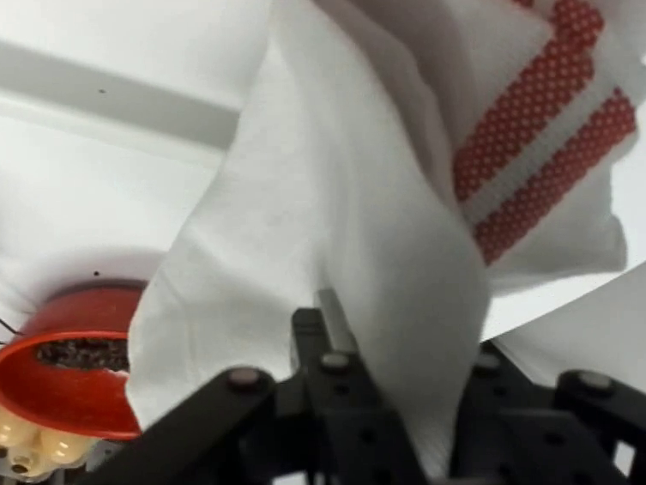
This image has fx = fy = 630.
Prompt: Point <381, 470> or point <550, 397>: which one is farther away from the camera?
1) point <381, 470>
2) point <550, 397>
Response: 2

Prompt: Point <141, 73> or point <66, 342>: which one is farther away from the camera?
1) point <66, 342>
2) point <141, 73>
Response: 1

Prompt: Point <405, 484> or point <216, 106>: which one is farther away from the camera?
1) point <405, 484>
2) point <216, 106>
Response: 2

Prompt: Find the depth of point <172, 220>.
1) 760 mm
2) 351 mm
Response: 2

Prompt: Let me check the distance from point <172, 220> to point <66, 342>.
1) 87 mm
2) 165 mm
Response: 2

Prompt: How far do you reckon point <550, 397> is from point <141, 73>?
1) 610 mm
2) 359 mm
3) 212 mm
Response: 3

